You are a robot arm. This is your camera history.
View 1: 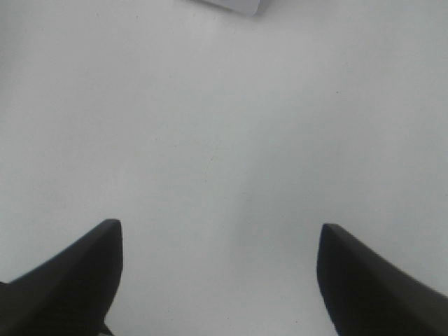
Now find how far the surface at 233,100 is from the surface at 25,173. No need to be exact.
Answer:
roughly 211 mm
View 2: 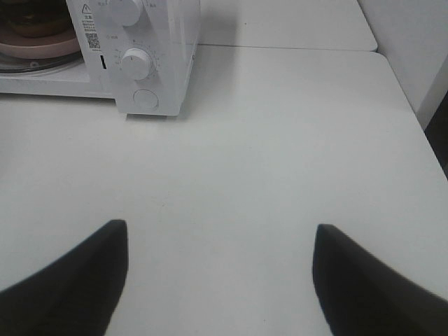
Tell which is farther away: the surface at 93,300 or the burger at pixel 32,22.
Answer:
the burger at pixel 32,22
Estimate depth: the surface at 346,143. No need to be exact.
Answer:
roughly 506 mm
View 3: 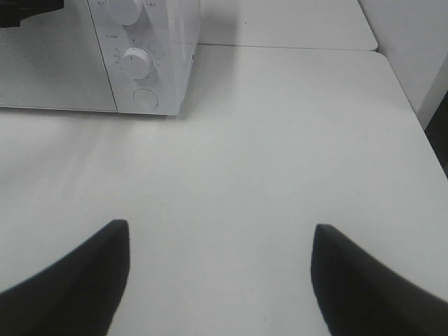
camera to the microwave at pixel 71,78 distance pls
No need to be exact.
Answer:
roughly 489 mm
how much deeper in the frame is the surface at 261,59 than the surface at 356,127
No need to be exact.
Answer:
roughly 134 mm
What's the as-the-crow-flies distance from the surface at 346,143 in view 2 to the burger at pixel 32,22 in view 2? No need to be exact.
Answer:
roughly 528 mm
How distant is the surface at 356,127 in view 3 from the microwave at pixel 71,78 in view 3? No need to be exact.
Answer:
roughly 418 mm
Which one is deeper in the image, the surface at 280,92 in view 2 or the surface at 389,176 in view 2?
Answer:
the surface at 280,92 in view 2
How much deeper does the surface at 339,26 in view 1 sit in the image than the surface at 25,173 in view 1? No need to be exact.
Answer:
roughly 53 mm
